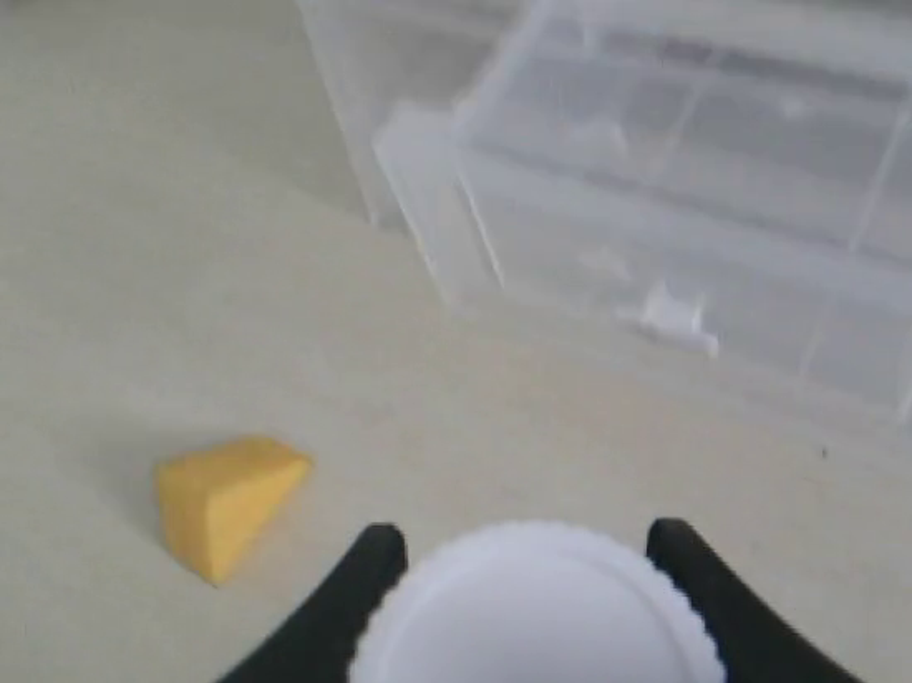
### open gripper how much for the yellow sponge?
around 5.3 cm

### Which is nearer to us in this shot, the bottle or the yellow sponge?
the bottle

